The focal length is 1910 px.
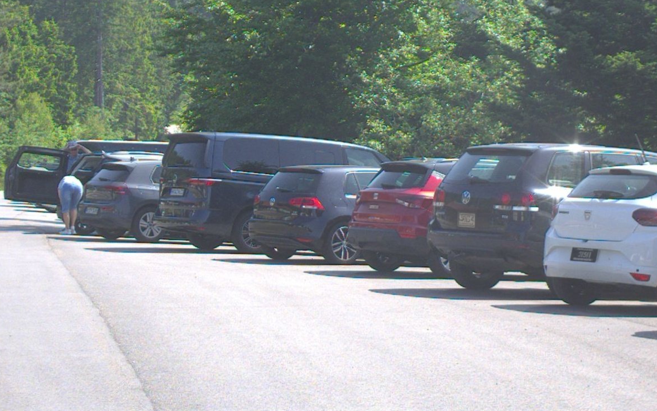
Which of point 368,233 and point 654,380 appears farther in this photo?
point 368,233

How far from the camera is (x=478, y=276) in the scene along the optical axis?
73.2 feet

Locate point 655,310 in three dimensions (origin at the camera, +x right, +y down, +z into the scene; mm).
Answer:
(3302, 1057, 19520)

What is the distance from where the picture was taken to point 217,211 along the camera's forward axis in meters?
29.6

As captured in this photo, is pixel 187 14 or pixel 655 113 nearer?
pixel 655 113

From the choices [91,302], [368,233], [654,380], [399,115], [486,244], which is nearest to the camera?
[654,380]

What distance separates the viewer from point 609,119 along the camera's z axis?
1331 inches

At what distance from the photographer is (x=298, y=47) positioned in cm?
4108

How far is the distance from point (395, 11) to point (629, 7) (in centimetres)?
755

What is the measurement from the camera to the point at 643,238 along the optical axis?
1871 centimetres

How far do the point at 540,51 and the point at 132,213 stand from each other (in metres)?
7.54

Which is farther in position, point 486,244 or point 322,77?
point 322,77

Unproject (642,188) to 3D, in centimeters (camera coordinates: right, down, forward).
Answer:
(310, -17, 1902)

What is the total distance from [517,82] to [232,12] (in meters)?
15.2

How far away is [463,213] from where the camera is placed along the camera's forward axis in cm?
2148

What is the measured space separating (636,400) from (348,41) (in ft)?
94.8

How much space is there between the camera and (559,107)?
32.7m

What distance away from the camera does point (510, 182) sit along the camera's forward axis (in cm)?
2102

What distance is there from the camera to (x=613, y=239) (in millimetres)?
18976

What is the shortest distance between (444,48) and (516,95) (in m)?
4.74

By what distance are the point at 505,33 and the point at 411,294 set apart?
16.6 m

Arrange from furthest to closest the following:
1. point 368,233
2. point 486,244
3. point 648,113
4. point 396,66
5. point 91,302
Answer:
point 396,66, point 648,113, point 368,233, point 486,244, point 91,302

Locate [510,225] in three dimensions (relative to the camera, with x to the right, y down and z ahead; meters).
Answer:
(1.98, 0.22, 20.86)
